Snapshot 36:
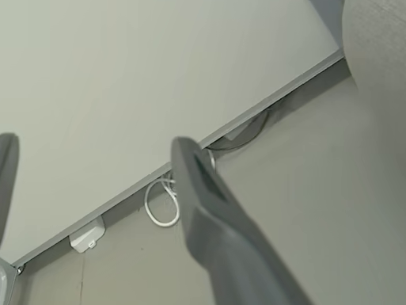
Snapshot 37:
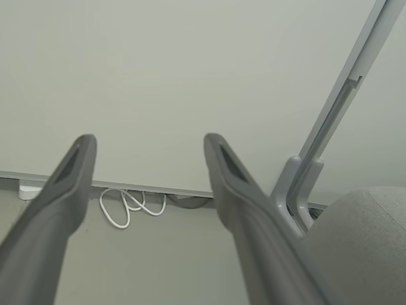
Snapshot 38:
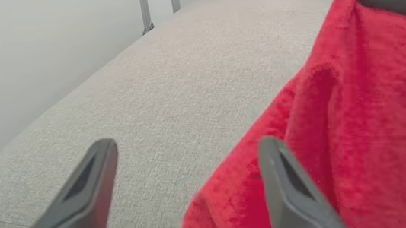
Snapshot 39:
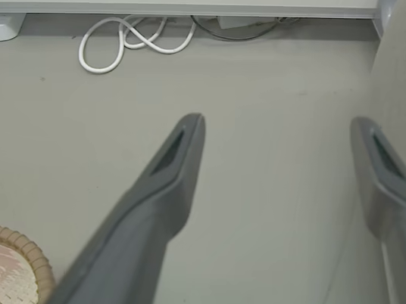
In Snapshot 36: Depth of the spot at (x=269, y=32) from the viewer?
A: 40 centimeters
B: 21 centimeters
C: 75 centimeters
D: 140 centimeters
C
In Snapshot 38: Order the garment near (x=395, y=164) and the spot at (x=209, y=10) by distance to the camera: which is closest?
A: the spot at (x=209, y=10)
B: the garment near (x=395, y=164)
B
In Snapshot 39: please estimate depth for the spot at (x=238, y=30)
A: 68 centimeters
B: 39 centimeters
A
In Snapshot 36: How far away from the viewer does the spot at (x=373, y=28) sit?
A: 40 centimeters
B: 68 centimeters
A
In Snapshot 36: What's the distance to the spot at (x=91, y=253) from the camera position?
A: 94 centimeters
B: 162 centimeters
A
